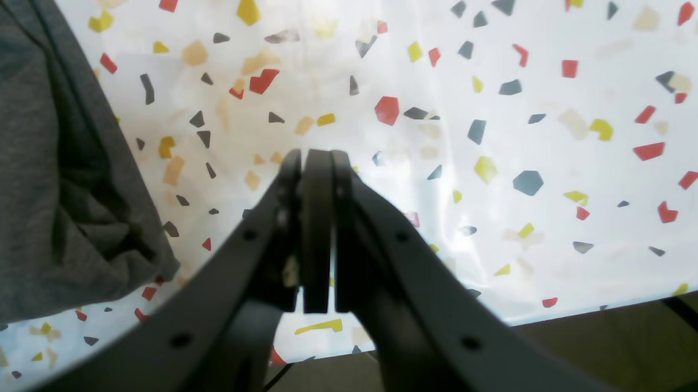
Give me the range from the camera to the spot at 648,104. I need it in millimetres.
Somewhere near 188 millimetres.

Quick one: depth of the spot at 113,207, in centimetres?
It's about 20.2 centimetres away.

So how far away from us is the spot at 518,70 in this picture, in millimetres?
184 millimetres from the camera.

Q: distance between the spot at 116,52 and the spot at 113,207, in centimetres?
About 8.4 centimetres.

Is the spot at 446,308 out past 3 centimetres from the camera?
Yes

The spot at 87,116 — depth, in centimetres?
It's about 18.9 centimetres away.

